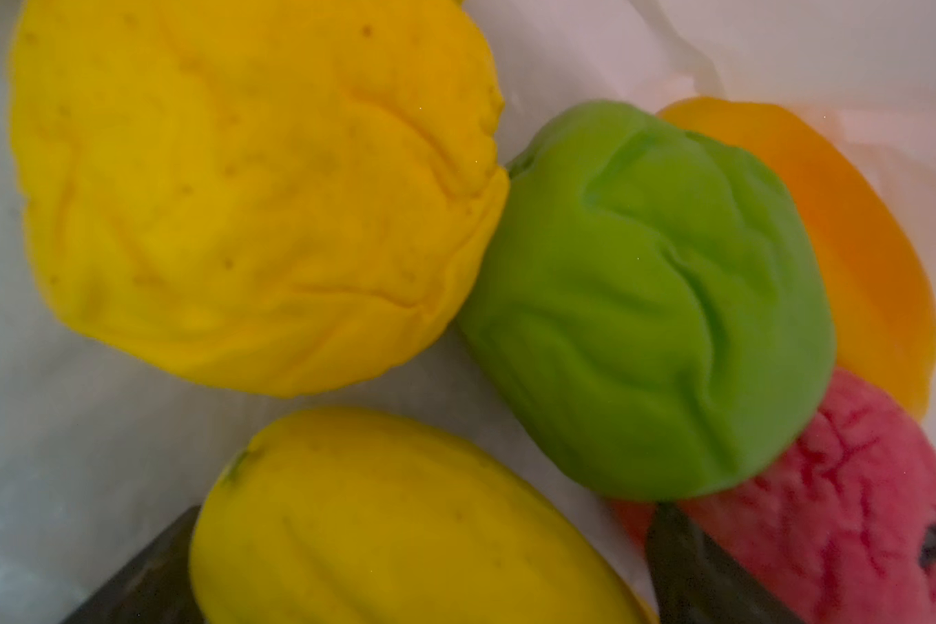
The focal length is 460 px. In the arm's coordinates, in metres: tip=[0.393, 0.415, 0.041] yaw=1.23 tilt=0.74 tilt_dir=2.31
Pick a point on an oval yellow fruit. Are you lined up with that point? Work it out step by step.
Oval yellow fruit: at (407, 585)
Going straight down, the gripper lands at: (422, 530)
Gap right in the image: about -0.014 m
Gap up in the image: about 0.003 m
Image right, in the arm's axes = (cos(yaw), sin(yaw)) = (cos(1.23), sin(1.23)) = (0.334, 0.942)
Image up, in the arm's axes = (-sin(yaw), cos(yaw)) = (-0.942, 0.334)
Move = gap right * image right + gap up * image up = -0.014 * (0.334, 0.942) + 0.003 * (-0.942, 0.334) = (-0.008, -0.012) m
Goal = tip + move = (0.393, 0.415) + (-0.008, -0.012) = (0.385, 0.403) m
Length of the move = sqrt((-0.008)^2 + (-0.012)^2) = 0.014 m
Lined up (within 0.02 m)? 0.014 < 0.02, so yes
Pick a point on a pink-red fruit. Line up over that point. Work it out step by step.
Pink-red fruit: at (835, 528)
Going straight down, the gripper lands at: (422, 530)
Gap right in the image: about 0.073 m
Gap up in the image: about 0.000 m
Image right, in the arm's axes = (cos(yaw), sin(yaw)) = (cos(1.23), sin(1.23)) = (0.334, 0.942)
Image up, in the arm's axes = (-sin(yaw), cos(yaw)) = (-0.942, 0.334)
Move = gap right * image right + gap up * image up = 0.073 * (0.334, 0.942) + 0.000 * (-0.942, 0.334) = (0.024, 0.069) m
Goal = tip + move = (0.393, 0.415) + (0.024, 0.069) = (0.417, 0.484) m
Length of the move = sqrt(0.024^2 + 0.069^2) = 0.073 m
Lined up already (within 0.02 m)? 0.073 >= 0.02, so no
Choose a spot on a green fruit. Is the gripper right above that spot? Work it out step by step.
Green fruit: at (656, 306)
Going straight down, the gripper lands at: (422, 530)
Gap right in the image: about 0.022 m
Gap up in the image: about 0.040 m
Image right, in the arm's axes = (cos(yaw), sin(yaw)) = (cos(1.23), sin(1.23)) = (0.334, 0.942)
Image up, in the arm's axes = (-sin(yaw), cos(yaw)) = (-0.942, 0.334)
Move = gap right * image right + gap up * image up = 0.022 * (0.334, 0.942) + 0.040 * (-0.942, 0.334) = (-0.030, 0.034) m
Goal = tip + move = (0.393, 0.415) + (-0.030, 0.034) = (0.363, 0.449) m
Length of the move = sqrt((-0.030)^2 + 0.034^2) = 0.045 m
Lined up (within 0.02 m)? 0.045 >= 0.02, so no
